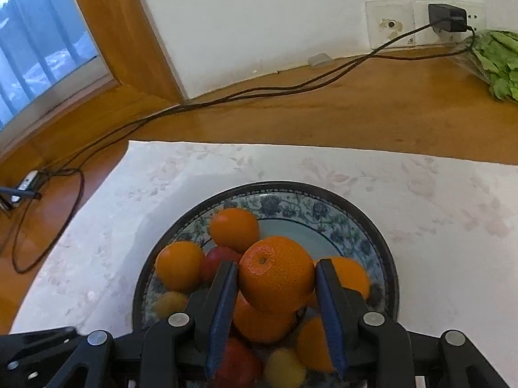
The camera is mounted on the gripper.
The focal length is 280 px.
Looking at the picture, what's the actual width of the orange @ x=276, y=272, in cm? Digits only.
3.2

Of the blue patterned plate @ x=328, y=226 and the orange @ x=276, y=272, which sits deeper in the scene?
blue patterned plate

